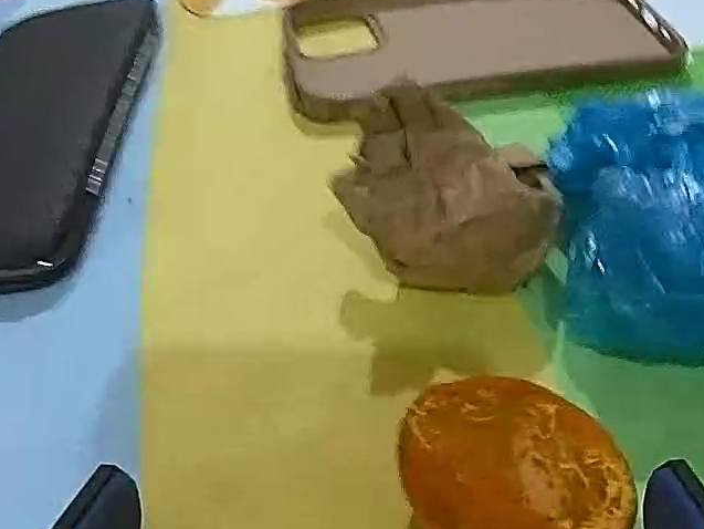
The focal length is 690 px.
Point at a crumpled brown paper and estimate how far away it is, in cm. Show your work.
Location: (448, 200)
Edges: (356, 150), (541, 266)
Apparent size = sqrt((541 - 356)**2 + (266 - 150)**2) = 218 px
Actual size ~ 5.1 cm
Distance = focal length * actual size / apparent size = 690 * 5.1 / 218 = 16.1 cm
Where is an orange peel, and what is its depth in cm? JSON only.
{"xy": [516, 488], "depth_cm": 10.8}
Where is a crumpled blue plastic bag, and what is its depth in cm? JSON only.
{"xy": [690, 227], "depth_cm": 12.7}
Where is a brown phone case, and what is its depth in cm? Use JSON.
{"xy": [483, 39], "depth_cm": 24.6}
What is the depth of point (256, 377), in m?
0.157
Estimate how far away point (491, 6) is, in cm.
26.3
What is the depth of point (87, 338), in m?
0.167
